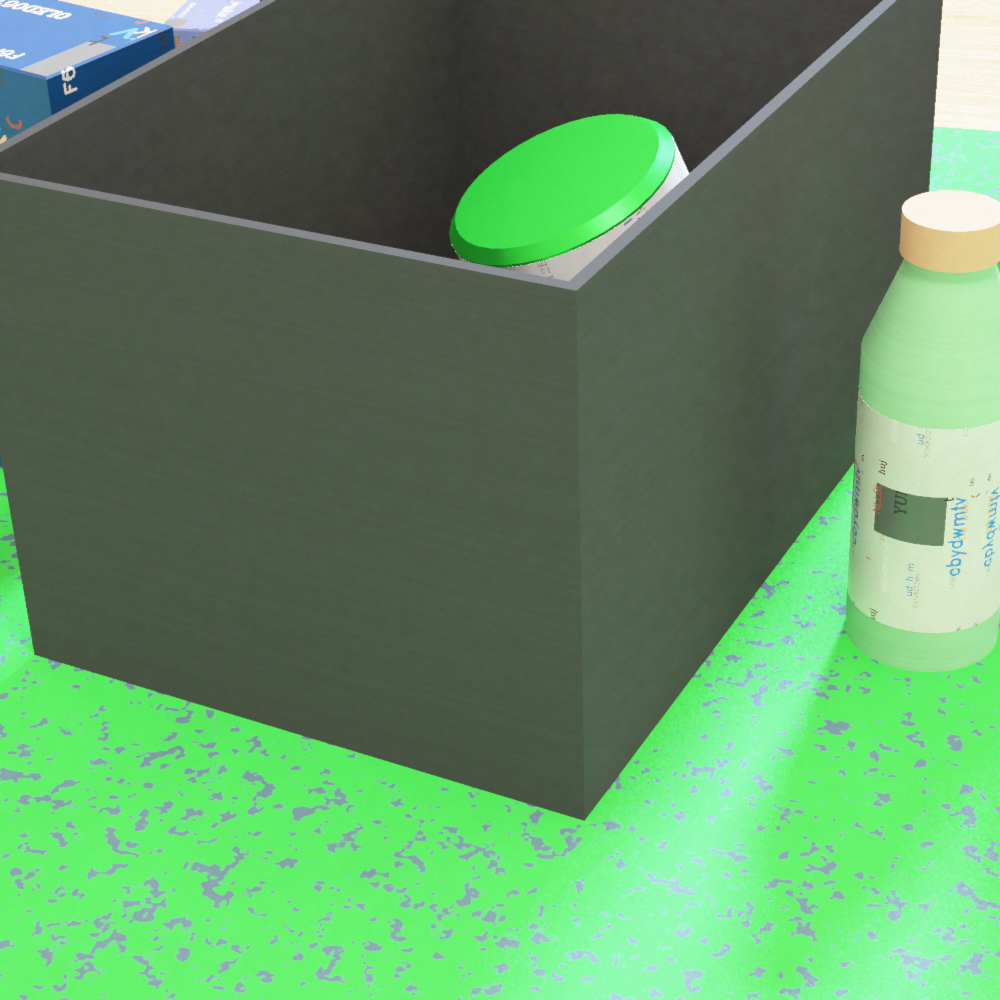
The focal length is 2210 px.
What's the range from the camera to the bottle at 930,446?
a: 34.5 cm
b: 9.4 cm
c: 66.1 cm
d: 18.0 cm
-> c
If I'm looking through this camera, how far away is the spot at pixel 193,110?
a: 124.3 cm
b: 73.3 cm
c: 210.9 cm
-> b
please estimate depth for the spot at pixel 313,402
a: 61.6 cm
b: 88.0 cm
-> a
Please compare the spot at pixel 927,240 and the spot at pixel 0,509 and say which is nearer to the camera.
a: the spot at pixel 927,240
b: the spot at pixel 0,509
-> a
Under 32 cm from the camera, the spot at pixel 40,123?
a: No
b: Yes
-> a
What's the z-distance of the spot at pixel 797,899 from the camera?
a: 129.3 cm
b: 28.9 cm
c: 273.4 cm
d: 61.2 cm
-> d
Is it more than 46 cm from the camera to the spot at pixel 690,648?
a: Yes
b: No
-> a
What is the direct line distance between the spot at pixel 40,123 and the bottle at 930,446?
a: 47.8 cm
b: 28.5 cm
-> b
